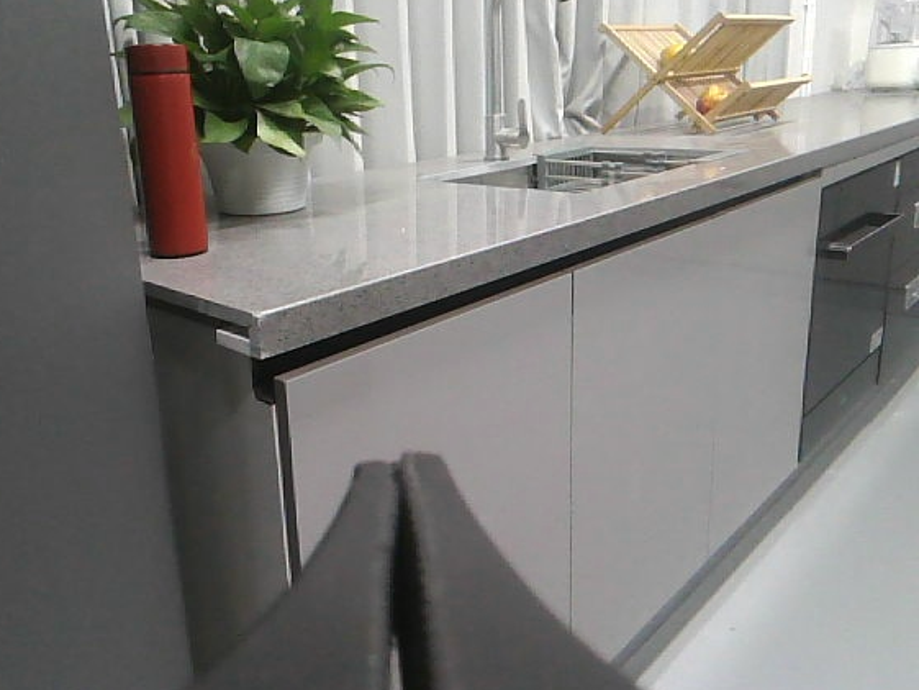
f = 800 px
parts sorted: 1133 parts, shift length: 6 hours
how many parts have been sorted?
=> 1133 parts
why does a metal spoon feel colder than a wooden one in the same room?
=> metal conducts heat away from your hand faster than wood does.
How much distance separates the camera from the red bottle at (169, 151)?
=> About 83.9 cm
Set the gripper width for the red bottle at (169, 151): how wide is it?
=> About 6.2 cm
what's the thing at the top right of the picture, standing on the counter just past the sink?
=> it's a folding wooden rack with some fruit-like items on it.
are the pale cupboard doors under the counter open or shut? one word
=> shut
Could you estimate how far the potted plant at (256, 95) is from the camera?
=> About 98.8 cm
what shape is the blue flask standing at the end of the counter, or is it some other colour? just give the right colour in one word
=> red
